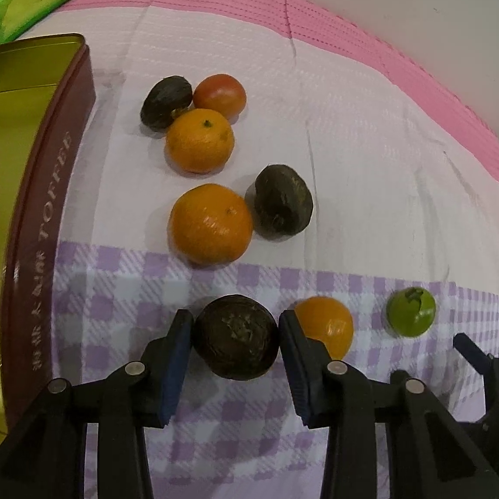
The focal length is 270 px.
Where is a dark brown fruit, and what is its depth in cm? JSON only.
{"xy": [234, 333], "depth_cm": 10.8}
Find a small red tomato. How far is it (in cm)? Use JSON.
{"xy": [220, 92], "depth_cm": 13.9}
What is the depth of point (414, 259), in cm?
19.0
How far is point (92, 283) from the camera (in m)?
0.123
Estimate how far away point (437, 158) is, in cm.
23.6
